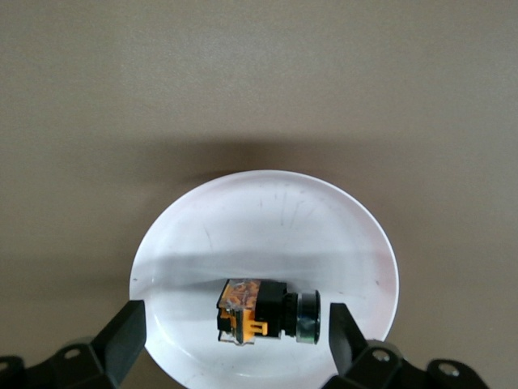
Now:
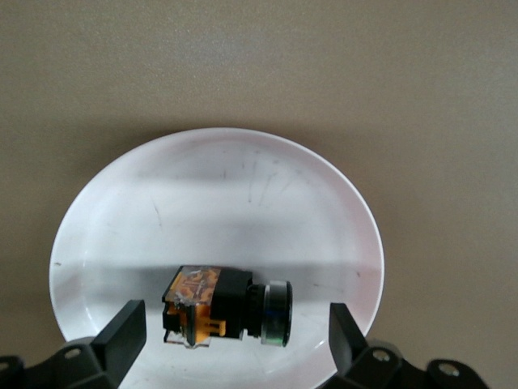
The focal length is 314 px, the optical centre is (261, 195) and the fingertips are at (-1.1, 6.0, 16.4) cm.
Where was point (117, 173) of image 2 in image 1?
[178, 208]
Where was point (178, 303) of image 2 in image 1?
[229, 309]
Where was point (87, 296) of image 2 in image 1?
[155, 305]
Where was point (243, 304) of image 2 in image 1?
[281, 309]
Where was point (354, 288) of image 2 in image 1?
[374, 295]
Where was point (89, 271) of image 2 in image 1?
[156, 285]
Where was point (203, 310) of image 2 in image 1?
[249, 314]
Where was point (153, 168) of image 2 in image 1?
[204, 202]
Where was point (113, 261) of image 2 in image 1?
[175, 276]
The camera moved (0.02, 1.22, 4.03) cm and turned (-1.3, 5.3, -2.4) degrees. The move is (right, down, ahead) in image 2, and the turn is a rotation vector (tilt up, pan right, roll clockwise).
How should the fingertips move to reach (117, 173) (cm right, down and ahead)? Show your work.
Match in image 1: (178, 208)
Lens distortion: small
Corrected for the turn = (178, 208) rotated by (1.3, -5.3, 2.4) degrees = (146, 197)
Parallax in x = 146 - 117 = 29 px
Pixels from centre = 146 - 261 = -115 px
Depth = (focal length × move right - pixels from centre × move ahead) / parallax = (314 × 0.02 - (-115) × 4.03) / 29 = (6.28 - (-463.45)) / 29 = 469.73 / 29 = 16.2 cm
Right of the camera = (x - centre x) × depth / focal length = (117 - 261) × 16.2 / 314 = -7.4 cm
Down from the camera = (y - centre y) × depth / focal length = (173 - 195) × 16.2 / 314 = -1.1 cm
From the fingertips = (right, down, depth) - fingertips = (-7.4, -1.1, 16.2) - (-1.1, 6.0, 16.4) = (-6.3, -7.1, -0.2) cm
Would closing now pinch that exact spot? no
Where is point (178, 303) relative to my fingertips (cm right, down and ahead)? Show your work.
Match in image 1: (229, 309)
Lens distortion: small
Corrected for the turn = (229, 309) rotated by (1.3, -5.3, 2.4) degrees = (195, 301)
Parallax in x = 195 - 178 = 17 px
Pixels from centre = 195 - 261 = -66 px
Depth = (focal length × move right - pixels from centre × move ahead) / parallax = (314 × 0.02 - (-66) × 4.03) / 17 = (6.28 - (-265.98)) / 17 = 272.26 / 17 = 16.0 cm
Right of the camera = (x - centre x) × depth / focal length = (178 - 261) × 16.0 / 314 = -4.2 cm
Down from the camera = (y - centre y) × depth / focal length = (303 - 195) × 16.0 / 314 = 5.5 cm
From the fingertips = (right, down, depth) - fingertips = (-4.2, 5.5, 16.0) - (-1.1, 6.0, 16.4) = (-3.1, -0.5, -0.4) cm
Would closing now pinch that exact spot? maybe
